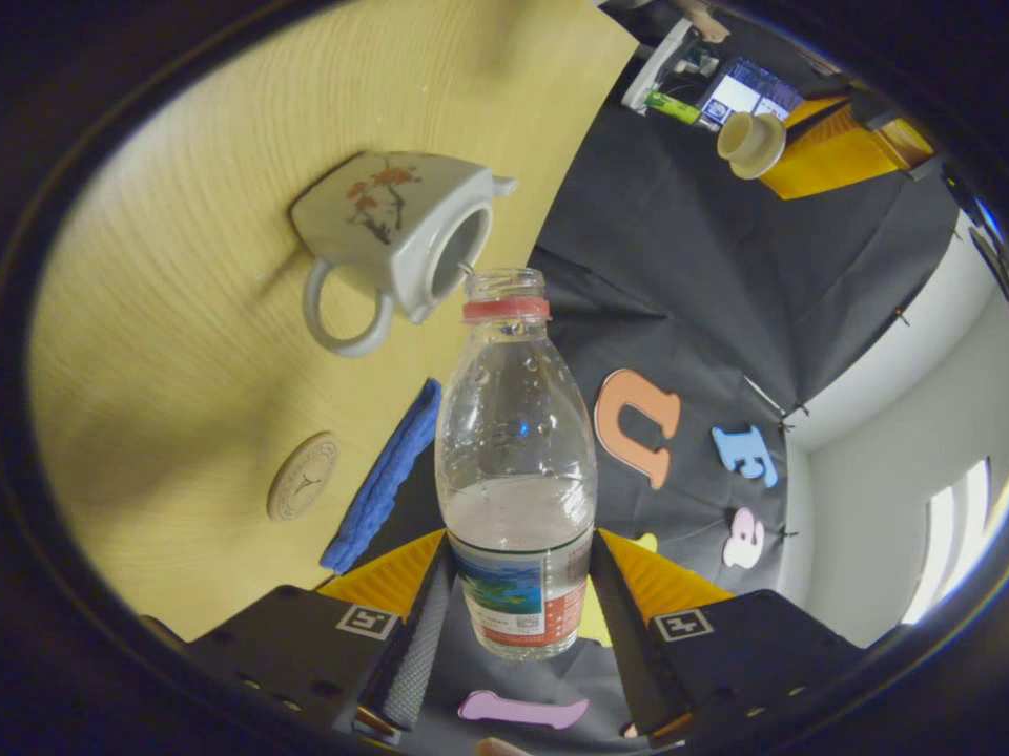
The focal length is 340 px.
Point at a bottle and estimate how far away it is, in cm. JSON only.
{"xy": [513, 426], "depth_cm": 10.3}
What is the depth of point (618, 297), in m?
1.202
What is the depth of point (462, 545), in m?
0.107
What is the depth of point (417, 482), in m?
0.647
